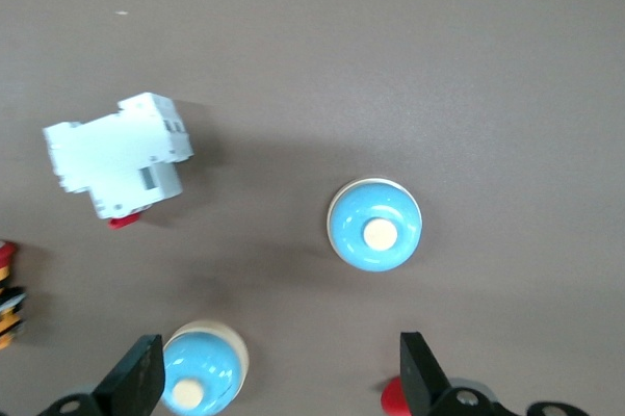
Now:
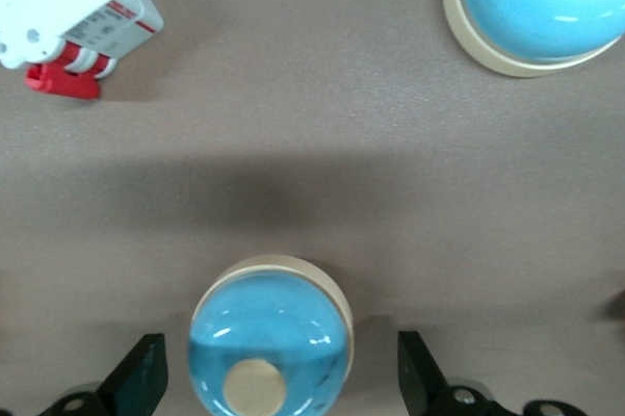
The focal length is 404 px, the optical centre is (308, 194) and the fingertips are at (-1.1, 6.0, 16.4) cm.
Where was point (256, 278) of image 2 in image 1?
[200, 335]
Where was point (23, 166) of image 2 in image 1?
[95, 257]
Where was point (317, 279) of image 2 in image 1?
[232, 341]
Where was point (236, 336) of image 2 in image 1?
[184, 365]
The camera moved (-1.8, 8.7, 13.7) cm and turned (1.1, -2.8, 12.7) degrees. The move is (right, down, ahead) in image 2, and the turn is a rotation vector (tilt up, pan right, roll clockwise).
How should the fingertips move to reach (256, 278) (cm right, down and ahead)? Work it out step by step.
Same point in image 1: (200, 335)
Lens distortion: small
Without the rotation = (200, 335) rotated by (-1.1, 2.8, -12.7) degrees = (254, 360)
Disparity in y = 360 - 278 = 82 px
Pixels from centre = 360 - 194 = 166 px
Depth = (focal length * move down - pixels from centre * move ahead) / disparity = (404 * 8.7 - 166 * 13.7) / 82 = (3514.8 - 2274.2) / 82 = 1240.6 / 82 = 15.1 cm
Right of the camera = (x - centre x) * depth / focal length = (256 - 308) * 15.1 / 404 = -1.9 cm
Down from the camera = (y - centre y) * depth / focal length = (278 - 194) * 15.1 / 404 = 3.1 cm
Offset = (right, down, depth) - fingertips = (-1.9, 3.1, 15.1) - (-1.1, 6.0, 16.4) = (-0.8, -2.9, -1.3) cm
Between the fingers? no
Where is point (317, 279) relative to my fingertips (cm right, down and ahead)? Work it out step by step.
Same point in image 1: (232, 341)
Lens distortion: small
Without the rotation = (232, 341) rotated by (-1.1, 2.8, -12.7) degrees = (287, 360)
Disparity in y = 360 - 279 = 81 px
Pixels from centre = 360 - 194 = 166 px
Depth = (focal length * move down - pixels from centre * move ahead) / disparity = (404 * 8.7 - 166 * 13.7) / 81 = (3514.8 - 2274.2) / 81 = 1240.6 / 81 = 15.3 cm
Right of the camera = (x - centre x) * depth / focal length = (317 - 308) * 15.3 / 404 = 0.3 cm
Down from the camera = (y - centre y) * depth / focal length = (279 - 194) * 15.3 / 404 = 3.2 cm
Offset = (right, down, depth) - fingertips = (0.3, 3.2, 15.3) - (-1.1, 6.0, 16.4) = (1.4, -2.8, -1.1) cm
Between the fingers? no
